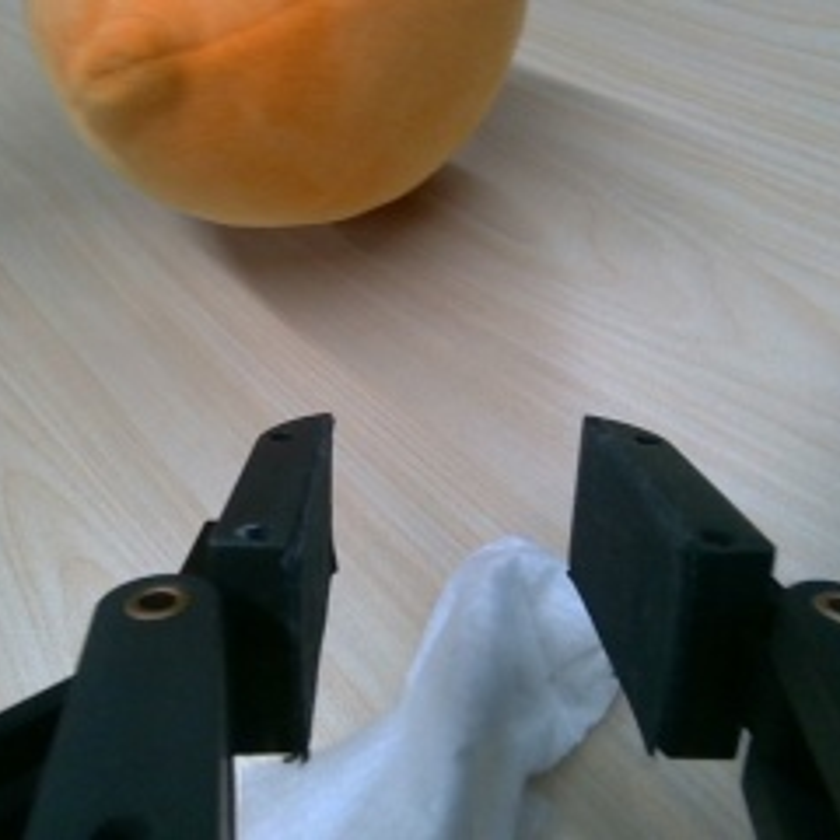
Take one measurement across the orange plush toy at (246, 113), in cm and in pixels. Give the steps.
Real size ~ 10.2 cm
Edges: (71, 113), (484, 113)
Apparent size = 484 - 71 = 413 px
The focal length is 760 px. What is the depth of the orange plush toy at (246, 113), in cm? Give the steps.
Distance = focal length * real size / apparent size = 760 * 10.2 / 413 = 18.8 cm
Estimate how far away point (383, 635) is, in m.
0.169
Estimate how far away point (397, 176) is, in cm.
19.7
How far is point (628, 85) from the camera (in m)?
0.264
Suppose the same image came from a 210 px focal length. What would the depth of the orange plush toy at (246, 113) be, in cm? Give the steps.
Distance = focal length * real size / apparent size = 210 * 10.2 / 413 = 5.2 cm
